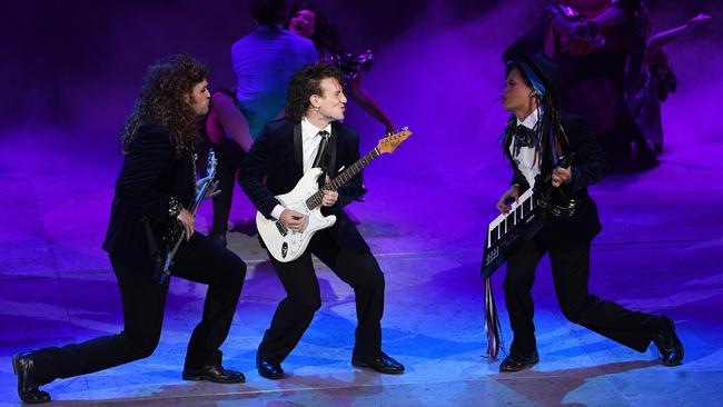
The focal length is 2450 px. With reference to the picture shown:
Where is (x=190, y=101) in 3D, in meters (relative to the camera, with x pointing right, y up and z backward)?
(-0.81, 0.48, -11.67)

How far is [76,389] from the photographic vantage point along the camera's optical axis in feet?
39.7

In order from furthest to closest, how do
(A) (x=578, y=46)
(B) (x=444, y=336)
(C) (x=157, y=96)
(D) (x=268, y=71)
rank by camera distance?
1. (A) (x=578, y=46)
2. (D) (x=268, y=71)
3. (B) (x=444, y=336)
4. (C) (x=157, y=96)

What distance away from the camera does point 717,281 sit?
15852 mm

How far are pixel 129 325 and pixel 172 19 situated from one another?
1173 centimetres

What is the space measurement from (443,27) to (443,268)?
24.2 ft

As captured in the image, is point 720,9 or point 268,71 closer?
point 268,71

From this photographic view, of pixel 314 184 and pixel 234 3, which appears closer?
pixel 314 184

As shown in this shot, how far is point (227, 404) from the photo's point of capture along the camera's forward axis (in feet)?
39.0

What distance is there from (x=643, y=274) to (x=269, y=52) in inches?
122

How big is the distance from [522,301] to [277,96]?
16.7 feet

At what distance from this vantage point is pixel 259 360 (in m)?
12.6

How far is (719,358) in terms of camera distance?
1306 centimetres

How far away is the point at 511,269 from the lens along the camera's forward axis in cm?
1260

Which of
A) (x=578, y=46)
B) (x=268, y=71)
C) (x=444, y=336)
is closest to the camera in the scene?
(x=444, y=336)

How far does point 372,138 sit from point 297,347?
395 inches

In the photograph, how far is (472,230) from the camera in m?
18.5

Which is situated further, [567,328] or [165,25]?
[165,25]

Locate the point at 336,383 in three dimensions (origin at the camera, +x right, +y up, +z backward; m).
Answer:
(-0.13, -0.91, -12.45)

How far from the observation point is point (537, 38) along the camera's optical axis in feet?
72.6

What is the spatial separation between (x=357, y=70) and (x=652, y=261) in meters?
3.15

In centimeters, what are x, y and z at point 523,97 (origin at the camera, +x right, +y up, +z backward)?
(82, 54, -1250)

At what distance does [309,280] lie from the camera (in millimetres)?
12477
